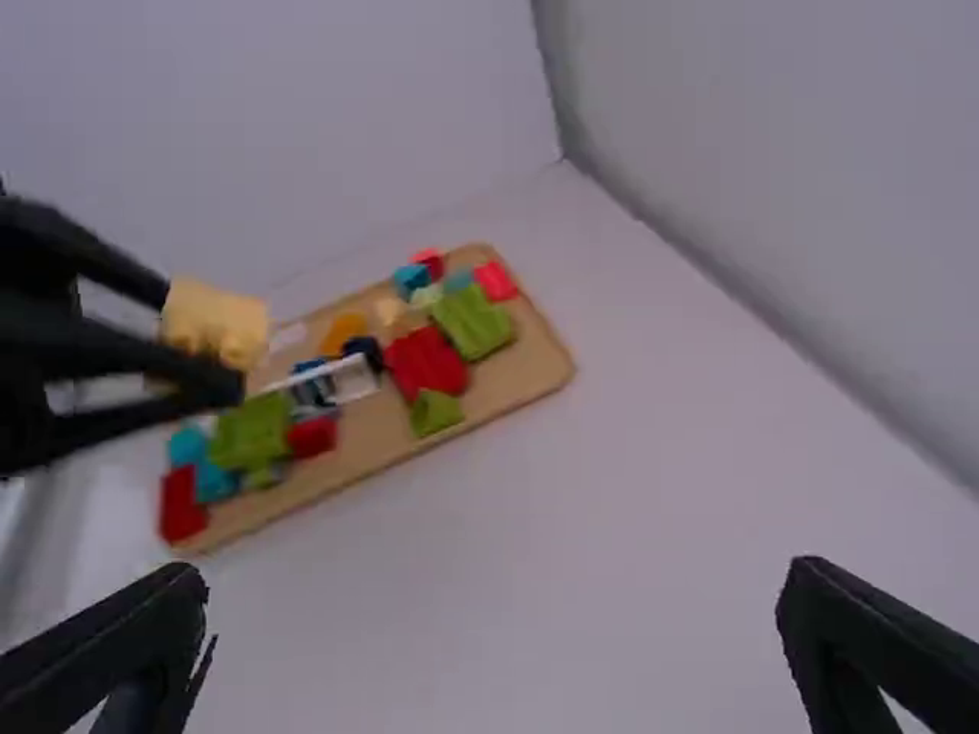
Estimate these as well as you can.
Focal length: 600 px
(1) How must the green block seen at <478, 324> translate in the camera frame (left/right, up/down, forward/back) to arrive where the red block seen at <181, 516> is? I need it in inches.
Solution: left: 9.7, down: 6.5, back: 2.5
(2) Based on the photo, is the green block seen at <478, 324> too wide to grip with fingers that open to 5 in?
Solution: nope
